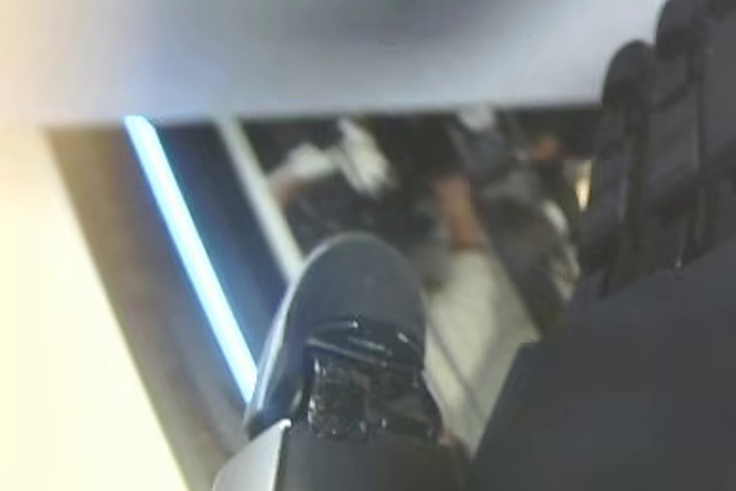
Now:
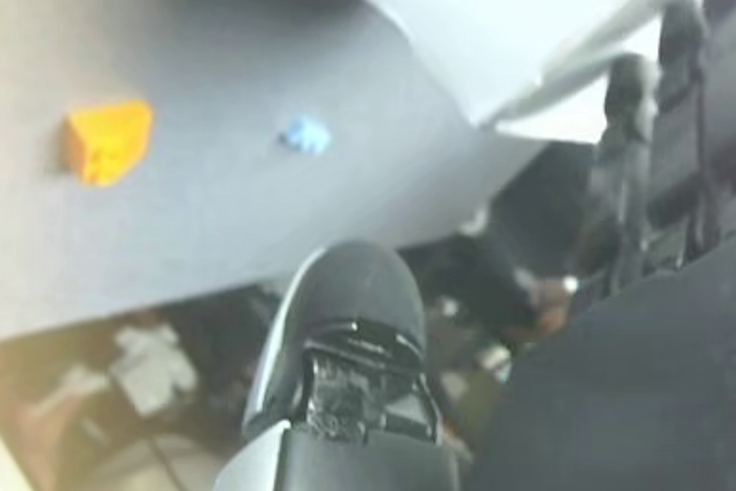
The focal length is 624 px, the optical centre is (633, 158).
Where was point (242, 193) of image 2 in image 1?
[522, 14]
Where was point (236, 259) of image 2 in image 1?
[496, 78]
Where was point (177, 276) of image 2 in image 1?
[452, 84]
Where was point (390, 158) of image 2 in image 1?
[639, 4]
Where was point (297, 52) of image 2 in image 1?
out of view
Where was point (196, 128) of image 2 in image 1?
out of view
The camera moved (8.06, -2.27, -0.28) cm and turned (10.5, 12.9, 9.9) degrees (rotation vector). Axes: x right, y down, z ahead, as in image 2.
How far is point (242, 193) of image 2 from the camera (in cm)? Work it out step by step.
Same point in image 1: (522, 14)
Lens distortion: small
Corrected for the turn = (522, 14) rotated by (-10.5, -12.9, -9.9) degrees = (358, 159)
Parallax in x = 358 - 242 = 116 px
Pixels from centre = 358 - 633 = -275 px
Depth = (focal length × move right - pixels from centre × move ahead) / parallax = (624 × 8.06 - (-275) × (-0.28)) / 116 = (5029.44 - 77) / 116 = 4952.44 / 116 = 42.7 cm
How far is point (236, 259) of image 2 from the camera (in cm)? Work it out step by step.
Same point in image 1: (496, 78)
Lens distortion: small
Corrected for the turn = (496, 78) rotated by (-10.5, -12.9, -9.9) degrees = (337, 230)
Parallax in x = 337 - 236 = 101 px
Pixels from centre = 337 - 633 = -296 px
Depth = (focal length × move right - pixels from centre × move ahead) / parallax = (624 × 8.06 - (-296) × (-0.28)) / 101 = (5029.44 - 82.88) / 101 = 4946.56 / 101 = 49.0 cm
